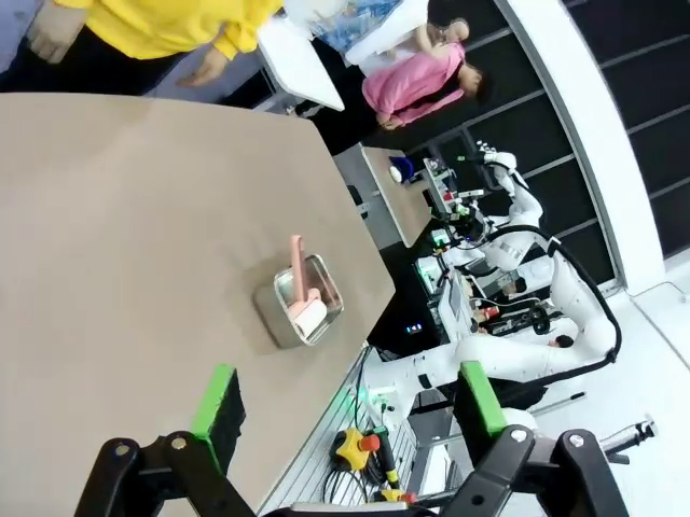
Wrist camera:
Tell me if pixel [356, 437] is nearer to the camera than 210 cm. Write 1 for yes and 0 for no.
1
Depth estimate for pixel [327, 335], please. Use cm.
74.9
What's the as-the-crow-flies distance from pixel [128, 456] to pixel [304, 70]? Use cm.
152.0
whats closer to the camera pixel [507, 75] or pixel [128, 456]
pixel [128, 456]
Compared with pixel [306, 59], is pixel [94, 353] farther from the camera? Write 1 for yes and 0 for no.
0
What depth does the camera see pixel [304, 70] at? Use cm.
137.5
